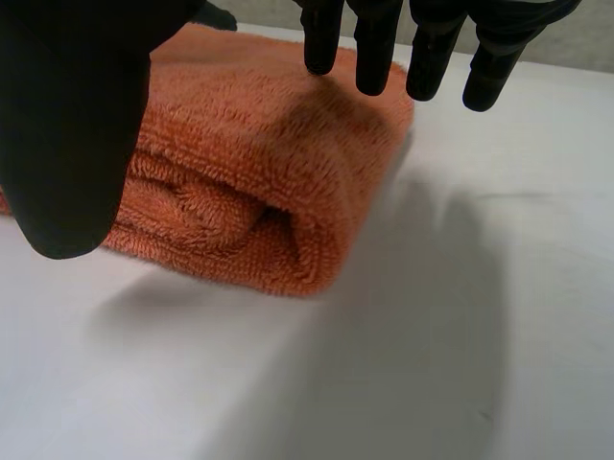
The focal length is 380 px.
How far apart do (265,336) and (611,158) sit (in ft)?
0.874

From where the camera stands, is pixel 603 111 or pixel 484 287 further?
pixel 603 111

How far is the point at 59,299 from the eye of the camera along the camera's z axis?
0.123m

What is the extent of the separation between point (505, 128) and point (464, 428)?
26.0cm

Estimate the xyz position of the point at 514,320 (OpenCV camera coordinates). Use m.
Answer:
(0.070, 0.031, 0.125)

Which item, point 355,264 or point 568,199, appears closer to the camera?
point 355,264

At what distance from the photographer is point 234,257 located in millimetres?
129

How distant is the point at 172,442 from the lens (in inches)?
3.47

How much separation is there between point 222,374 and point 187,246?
46 mm

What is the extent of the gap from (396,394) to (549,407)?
0.041 meters

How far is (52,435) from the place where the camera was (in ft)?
0.294

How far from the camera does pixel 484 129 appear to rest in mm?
285

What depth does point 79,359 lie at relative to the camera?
0.344 feet

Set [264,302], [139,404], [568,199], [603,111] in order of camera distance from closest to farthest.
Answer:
[139,404] < [264,302] < [568,199] < [603,111]

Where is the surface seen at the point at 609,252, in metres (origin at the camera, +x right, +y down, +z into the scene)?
(0.131, 0.011, 0.160)

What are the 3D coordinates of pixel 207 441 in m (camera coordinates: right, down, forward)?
(-0.023, 0.051, 0.088)

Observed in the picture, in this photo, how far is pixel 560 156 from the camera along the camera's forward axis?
248 mm

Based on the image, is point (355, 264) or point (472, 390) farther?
point (355, 264)

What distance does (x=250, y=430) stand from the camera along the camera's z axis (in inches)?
3.58

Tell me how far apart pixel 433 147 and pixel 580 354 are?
6.47 inches

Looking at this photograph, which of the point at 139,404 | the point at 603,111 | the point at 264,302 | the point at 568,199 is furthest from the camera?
the point at 603,111

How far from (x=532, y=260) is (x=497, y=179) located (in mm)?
76

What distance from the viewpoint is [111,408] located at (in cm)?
9.4
